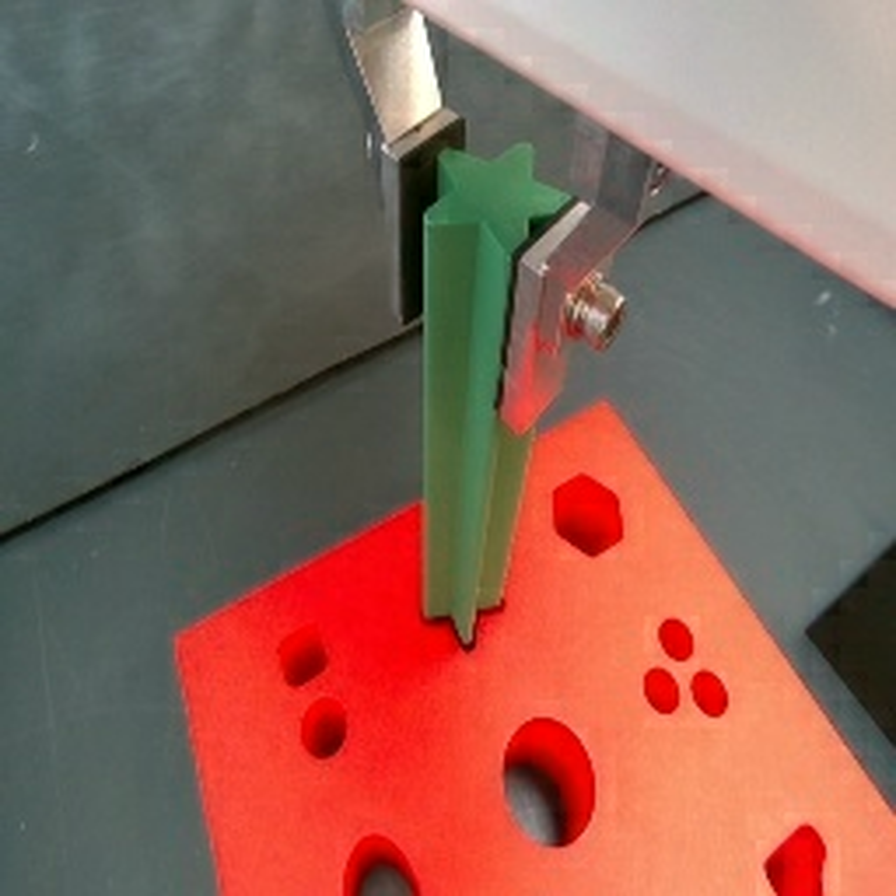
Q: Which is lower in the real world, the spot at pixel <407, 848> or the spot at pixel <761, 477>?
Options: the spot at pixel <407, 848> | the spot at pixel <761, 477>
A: the spot at pixel <761, 477>
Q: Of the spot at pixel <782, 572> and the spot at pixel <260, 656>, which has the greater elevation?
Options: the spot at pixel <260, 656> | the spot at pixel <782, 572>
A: the spot at pixel <260, 656>
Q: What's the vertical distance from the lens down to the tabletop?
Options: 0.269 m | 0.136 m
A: 0.269 m
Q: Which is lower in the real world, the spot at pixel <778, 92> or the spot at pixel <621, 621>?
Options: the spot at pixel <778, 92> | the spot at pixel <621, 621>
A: the spot at pixel <621, 621>
